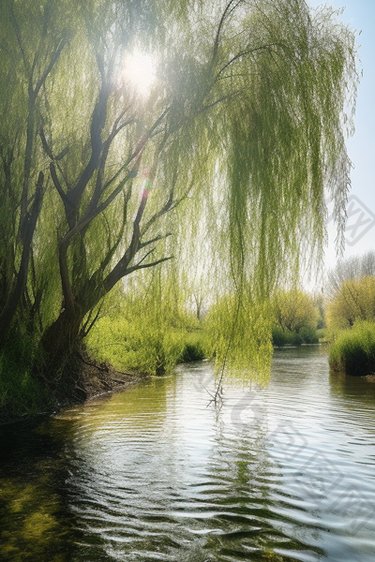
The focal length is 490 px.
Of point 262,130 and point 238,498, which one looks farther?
point 262,130

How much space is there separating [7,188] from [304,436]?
215 inches

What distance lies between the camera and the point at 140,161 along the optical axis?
7.83 meters

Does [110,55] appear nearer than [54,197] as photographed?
Yes

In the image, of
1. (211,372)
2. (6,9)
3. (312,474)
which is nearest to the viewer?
(312,474)

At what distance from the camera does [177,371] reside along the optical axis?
51.3 feet

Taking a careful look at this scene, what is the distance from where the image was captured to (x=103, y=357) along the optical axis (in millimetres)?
12200

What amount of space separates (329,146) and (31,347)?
5.45 metres

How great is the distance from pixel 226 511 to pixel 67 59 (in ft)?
20.8

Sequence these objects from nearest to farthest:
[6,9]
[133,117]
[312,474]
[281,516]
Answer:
[281,516]
[312,474]
[6,9]
[133,117]

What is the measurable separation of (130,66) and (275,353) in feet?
72.9

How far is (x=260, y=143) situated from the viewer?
21.4 ft

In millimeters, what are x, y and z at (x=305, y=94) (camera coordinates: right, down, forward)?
(1482, -2376, 6504)

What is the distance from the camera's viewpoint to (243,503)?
393 centimetres

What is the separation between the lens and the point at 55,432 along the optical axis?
20.5 feet

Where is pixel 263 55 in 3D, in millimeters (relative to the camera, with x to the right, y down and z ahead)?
(995, -2987, 6754)

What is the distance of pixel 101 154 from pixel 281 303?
12.1ft

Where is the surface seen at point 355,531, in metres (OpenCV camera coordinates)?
(1.21, 1.81, 3.53)

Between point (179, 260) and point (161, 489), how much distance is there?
4253 millimetres

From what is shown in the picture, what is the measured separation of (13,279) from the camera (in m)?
7.59

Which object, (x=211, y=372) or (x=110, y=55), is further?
(x=211, y=372)

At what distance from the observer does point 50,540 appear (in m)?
3.05

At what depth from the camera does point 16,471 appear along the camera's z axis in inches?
177
